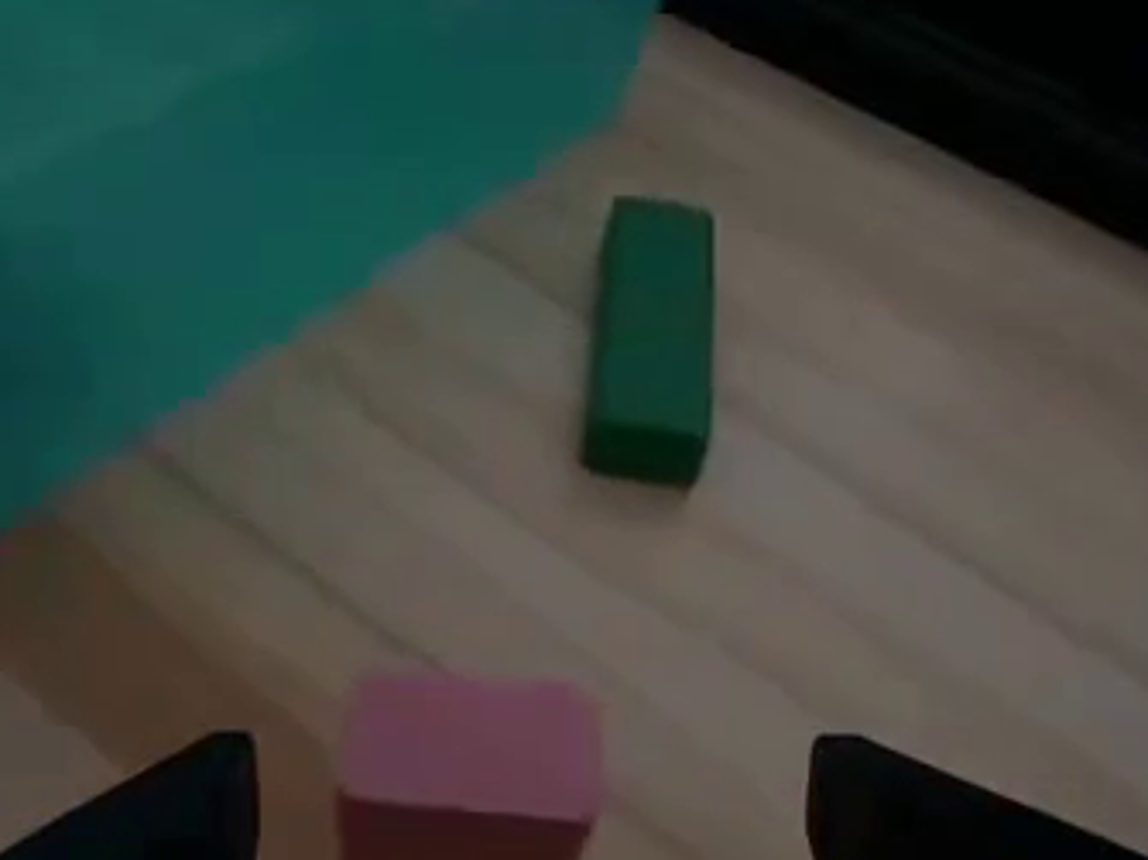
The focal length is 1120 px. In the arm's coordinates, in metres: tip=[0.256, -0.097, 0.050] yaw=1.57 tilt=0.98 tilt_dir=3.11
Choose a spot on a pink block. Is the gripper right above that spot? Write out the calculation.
Pink block: at (467, 841)
Spot straight below the gripper: (543, 769)
Gap right in the image ~ -0.007 m
Gap up in the image ~ -0.006 m
Image right, in the arm's axes = (cos(yaw), sin(yaw)) = (cos(1.57), sin(1.57)) = (0.001, 1.000)
Image up, in the arm's axes = (-sin(yaw), cos(yaw)) = (-1.000, 0.001)
Move = gap right * image right + gap up * image up = -0.007 * (0.001, 1.000) + (-0.006) * (-1.000, 0.001) = (0.006, -0.007) m
New position = tip + move = (0.256, -0.097) + (0.006, -0.007) = (0.262, -0.104) m
Length of the move = sqrt(0.006**2 + (-0.007)**2) = 0.009 m
Lined up (within 0.02 m)? 0.009 < 0.02, so yes
